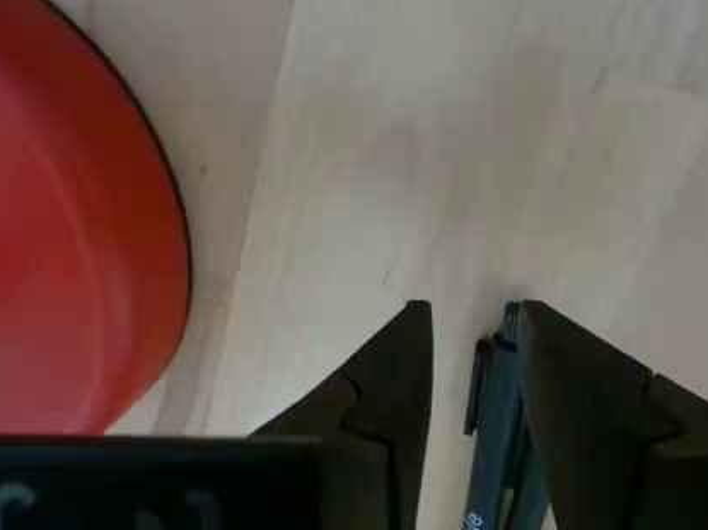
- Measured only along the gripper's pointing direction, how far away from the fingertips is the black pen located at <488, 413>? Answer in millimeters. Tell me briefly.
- 25mm along the approach axis.
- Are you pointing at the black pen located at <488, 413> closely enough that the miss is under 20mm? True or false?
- false
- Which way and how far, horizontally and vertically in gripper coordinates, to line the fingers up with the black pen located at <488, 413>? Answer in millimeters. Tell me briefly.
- You'd move 11mm to the right and 41mm down.
